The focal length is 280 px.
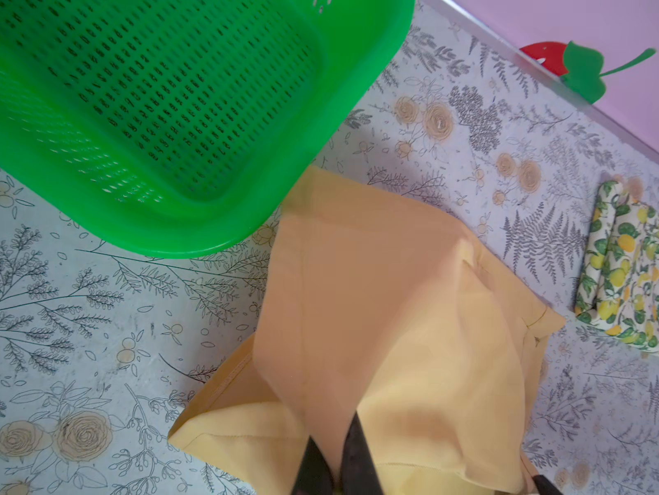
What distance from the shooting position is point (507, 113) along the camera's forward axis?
0.33 meters

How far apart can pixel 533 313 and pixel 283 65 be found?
15.01 inches

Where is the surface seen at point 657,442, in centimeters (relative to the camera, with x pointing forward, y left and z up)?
(41.7, -53.4, -29.5)

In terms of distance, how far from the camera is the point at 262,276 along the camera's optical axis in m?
0.26

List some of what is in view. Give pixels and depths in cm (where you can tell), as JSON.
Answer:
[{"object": "cloth", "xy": [381, 308]}, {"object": "lemon-print skirt", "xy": [639, 274], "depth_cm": 36.9}, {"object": "green mesh basket", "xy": [146, 107]}]

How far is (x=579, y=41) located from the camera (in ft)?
1.03

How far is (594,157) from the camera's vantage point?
1.224 ft

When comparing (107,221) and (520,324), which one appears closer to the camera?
(107,221)

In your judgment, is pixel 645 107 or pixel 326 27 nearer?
pixel 326 27

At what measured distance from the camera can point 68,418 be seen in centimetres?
21.9

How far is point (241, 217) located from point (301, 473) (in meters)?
0.13

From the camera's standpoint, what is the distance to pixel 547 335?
0.34 metres

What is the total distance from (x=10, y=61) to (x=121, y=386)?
23.4 cm

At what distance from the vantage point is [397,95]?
0.958 feet

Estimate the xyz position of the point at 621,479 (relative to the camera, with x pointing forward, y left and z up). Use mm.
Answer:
(395, -450, -333)

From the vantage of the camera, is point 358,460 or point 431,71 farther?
point 431,71

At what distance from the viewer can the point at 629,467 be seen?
0.40 m

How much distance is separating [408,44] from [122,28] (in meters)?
0.26
